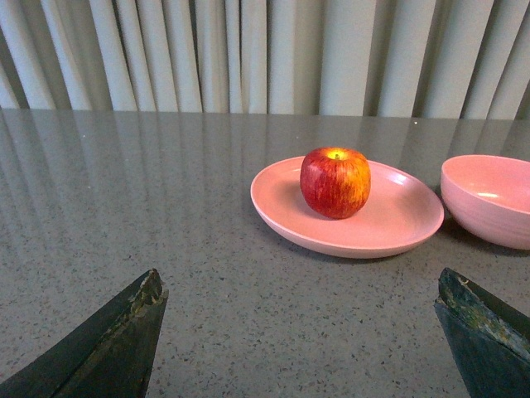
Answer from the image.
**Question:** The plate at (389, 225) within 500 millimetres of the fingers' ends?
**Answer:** yep

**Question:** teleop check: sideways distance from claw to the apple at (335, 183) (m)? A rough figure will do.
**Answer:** Something like 0.06 metres right.

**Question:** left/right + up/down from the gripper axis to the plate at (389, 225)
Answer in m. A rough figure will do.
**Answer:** Go 0.12 metres right and 0.12 metres down.

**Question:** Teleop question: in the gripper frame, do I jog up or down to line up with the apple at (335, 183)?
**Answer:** Go down.

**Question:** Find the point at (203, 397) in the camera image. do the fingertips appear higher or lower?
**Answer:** The fingertips are higher in the camera image.

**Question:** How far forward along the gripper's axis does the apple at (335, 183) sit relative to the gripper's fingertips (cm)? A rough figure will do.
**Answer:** About 20 centimetres, forward only.

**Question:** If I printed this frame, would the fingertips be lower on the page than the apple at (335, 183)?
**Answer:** Yep.

